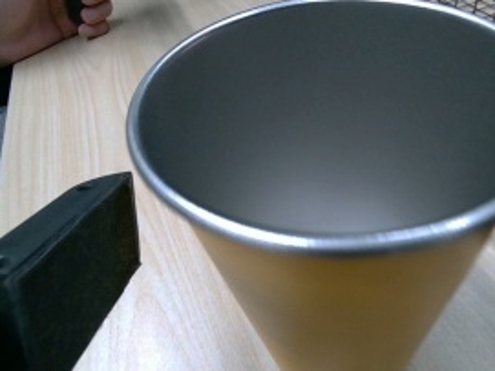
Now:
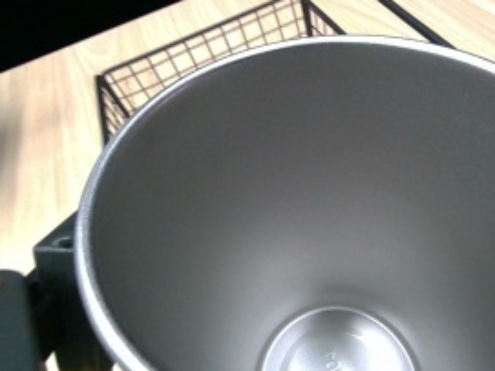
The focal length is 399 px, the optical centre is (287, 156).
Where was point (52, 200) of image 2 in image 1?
hidden
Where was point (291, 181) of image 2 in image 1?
out of view
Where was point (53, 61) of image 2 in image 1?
out of view
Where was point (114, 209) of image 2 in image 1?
on the gripper
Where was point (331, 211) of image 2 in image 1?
out of view
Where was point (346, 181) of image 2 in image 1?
out of view
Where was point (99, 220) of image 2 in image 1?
on the gripper
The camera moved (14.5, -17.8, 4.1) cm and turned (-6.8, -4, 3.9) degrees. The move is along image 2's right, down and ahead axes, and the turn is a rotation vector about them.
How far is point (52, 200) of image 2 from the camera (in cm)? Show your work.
In image 1: hidden, so can't triangulate
Depth ≈ 29.8 cm
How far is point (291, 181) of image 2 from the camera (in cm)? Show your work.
In image 1: out of view, so can't triangulate
Depth ≈ 10.5 cm
